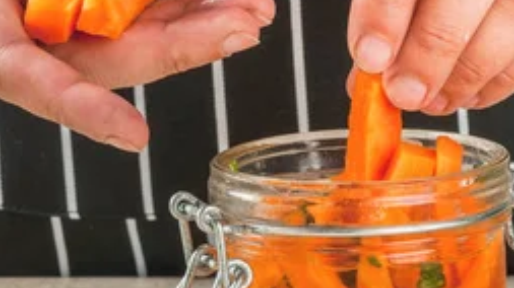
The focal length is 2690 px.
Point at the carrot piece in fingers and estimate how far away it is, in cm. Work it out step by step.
Position in the image: (370, 128)
Edge pixels: (368, 179), (372, 74)
Apparent span = √((372 - 368)² + (179 - 74)²) = 105 px
Real span ≈ 3.5 cm
Depth = focal length × real span / apparent span = 2690 × 3.5 / 105 = 89.7 cm
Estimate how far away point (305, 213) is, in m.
0.867
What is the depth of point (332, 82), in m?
1.116
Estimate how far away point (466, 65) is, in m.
0.923
